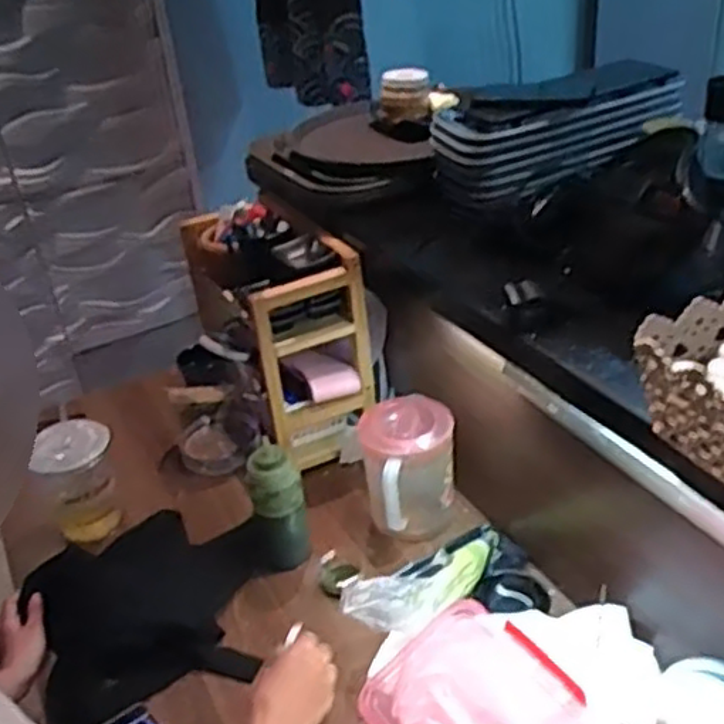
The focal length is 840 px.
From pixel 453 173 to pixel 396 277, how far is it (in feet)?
0.552

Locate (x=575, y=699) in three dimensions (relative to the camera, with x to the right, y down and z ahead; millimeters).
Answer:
(195, 308, 759)

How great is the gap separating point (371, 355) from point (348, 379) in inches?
1.92

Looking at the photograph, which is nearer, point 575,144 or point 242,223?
point 575,144

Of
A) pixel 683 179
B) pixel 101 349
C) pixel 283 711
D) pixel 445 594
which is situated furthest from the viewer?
pixel 101 349

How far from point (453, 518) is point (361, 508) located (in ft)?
0.436

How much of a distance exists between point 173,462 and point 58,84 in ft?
5.234

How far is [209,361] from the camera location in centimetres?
137.2

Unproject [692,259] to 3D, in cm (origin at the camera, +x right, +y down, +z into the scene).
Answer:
(32.1, -9.9, 82.9)

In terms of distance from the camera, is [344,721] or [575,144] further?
[575,144]

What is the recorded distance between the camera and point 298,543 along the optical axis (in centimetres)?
106.7

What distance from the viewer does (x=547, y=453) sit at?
3.375ft

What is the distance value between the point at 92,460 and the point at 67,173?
1498 mm

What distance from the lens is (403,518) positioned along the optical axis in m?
1.058

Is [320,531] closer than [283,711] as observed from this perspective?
No

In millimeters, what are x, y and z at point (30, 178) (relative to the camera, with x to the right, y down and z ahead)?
(-932, -515, 2374)

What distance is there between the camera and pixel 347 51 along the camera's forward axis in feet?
5.857

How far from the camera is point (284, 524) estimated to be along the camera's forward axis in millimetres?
1044

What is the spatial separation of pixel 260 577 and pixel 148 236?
6.149ft

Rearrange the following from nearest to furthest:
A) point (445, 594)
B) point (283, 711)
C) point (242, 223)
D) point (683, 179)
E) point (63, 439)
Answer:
point (283, 711)
point (683, 179)
point (445, 594)
point (63, 439)
point (242, 223)

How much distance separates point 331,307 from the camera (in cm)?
116.7

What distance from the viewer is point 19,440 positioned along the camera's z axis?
1030 mm

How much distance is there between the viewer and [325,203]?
125.1 centimetres
